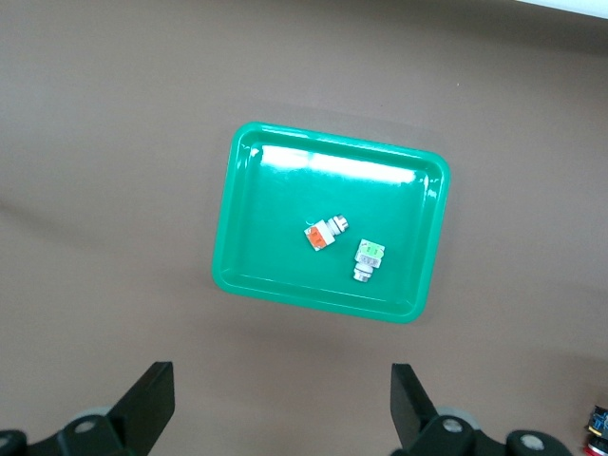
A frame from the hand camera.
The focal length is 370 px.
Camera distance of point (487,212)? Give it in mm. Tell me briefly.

Approximately 577 mm.

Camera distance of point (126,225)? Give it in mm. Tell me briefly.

Approximately 593 mm.

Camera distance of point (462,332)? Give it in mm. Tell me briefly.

Approximately 590 mm.

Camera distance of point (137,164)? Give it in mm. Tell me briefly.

Approximately 587 mm.

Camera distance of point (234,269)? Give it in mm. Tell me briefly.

Approximately 587 mm.

